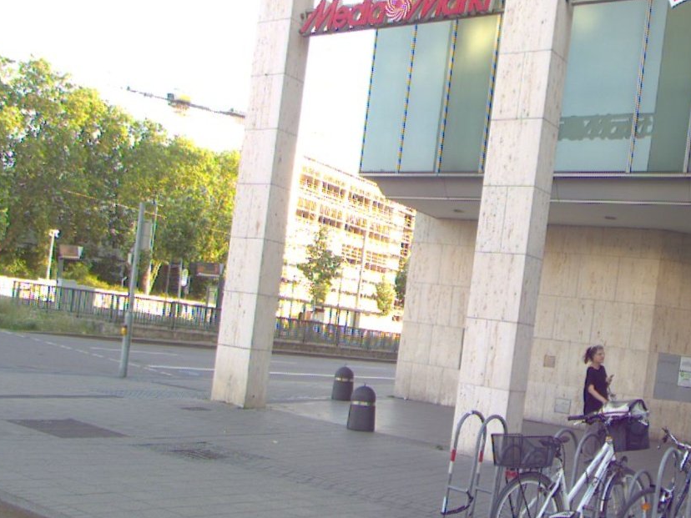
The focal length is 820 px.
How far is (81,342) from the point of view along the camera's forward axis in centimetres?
2661

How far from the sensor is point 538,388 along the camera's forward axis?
17.3 metres

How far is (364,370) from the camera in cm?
3346

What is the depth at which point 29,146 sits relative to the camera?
7884 centimetres

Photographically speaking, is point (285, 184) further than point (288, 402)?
No

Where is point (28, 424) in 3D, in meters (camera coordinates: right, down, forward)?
(-3.74, 1.93, 10.40)

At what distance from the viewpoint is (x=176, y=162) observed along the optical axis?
8146cm

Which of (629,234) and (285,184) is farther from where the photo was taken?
(629,234)

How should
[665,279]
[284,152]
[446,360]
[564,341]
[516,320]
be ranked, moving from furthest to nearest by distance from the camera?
[446,360]
[564,341]
[665,279]
[284,152]
[516,320]

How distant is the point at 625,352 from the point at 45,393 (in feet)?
35.0

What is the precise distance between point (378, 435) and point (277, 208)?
4308mm

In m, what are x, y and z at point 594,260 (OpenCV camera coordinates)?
(5.25, -0.01, 16.93)

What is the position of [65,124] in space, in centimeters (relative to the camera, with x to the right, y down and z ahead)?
(-2588, -1190, 8494)

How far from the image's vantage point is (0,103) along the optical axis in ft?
272

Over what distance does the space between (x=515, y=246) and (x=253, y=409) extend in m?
5.63

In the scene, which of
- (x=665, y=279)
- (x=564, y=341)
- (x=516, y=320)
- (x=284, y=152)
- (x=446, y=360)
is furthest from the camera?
(x=446, y=360)

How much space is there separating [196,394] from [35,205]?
7102 cm

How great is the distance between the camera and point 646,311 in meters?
16.1

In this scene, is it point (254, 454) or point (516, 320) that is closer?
point (254, 454)

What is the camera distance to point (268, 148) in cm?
1471

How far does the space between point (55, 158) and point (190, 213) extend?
46.7 metres

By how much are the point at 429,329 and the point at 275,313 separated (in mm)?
5405

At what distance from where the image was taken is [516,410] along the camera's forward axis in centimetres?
1116
